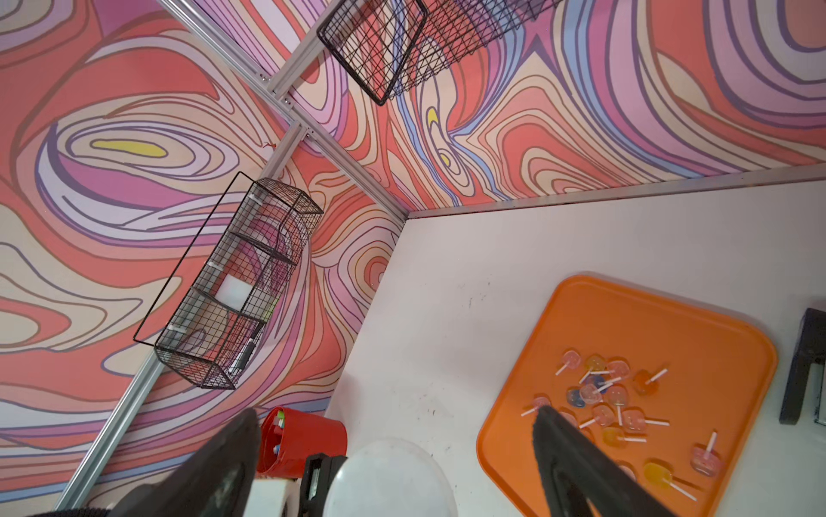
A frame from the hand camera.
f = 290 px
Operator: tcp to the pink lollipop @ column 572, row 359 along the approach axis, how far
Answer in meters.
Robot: 0.244 meters
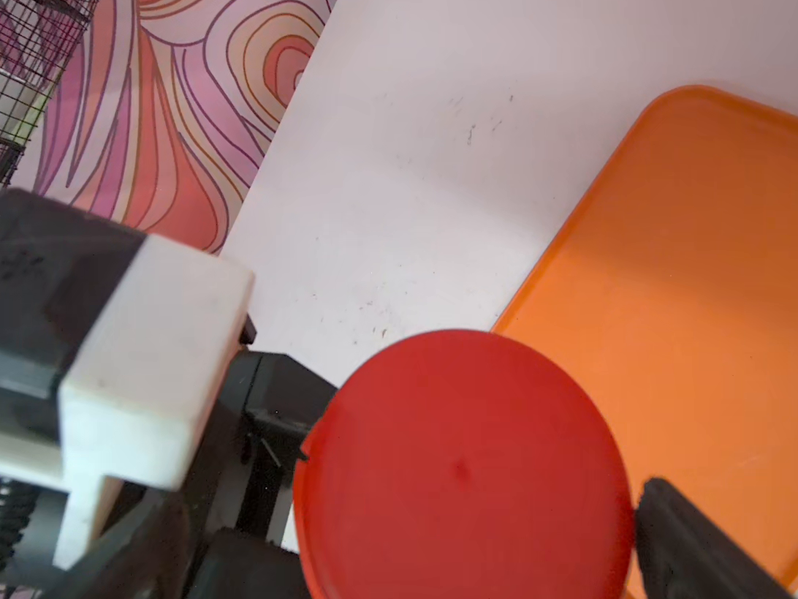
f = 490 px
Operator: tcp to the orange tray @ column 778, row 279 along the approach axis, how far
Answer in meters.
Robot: 0.211 meters
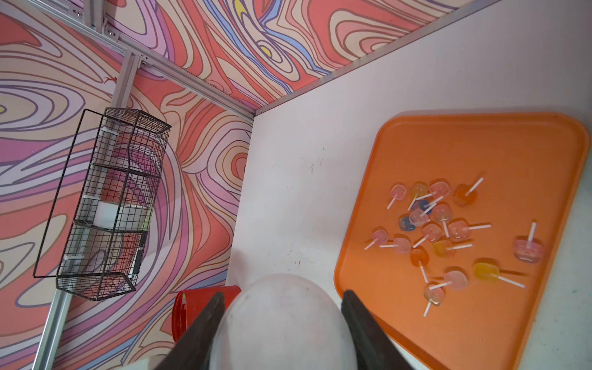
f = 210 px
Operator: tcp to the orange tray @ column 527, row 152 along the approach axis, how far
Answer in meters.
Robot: 0.175 meters
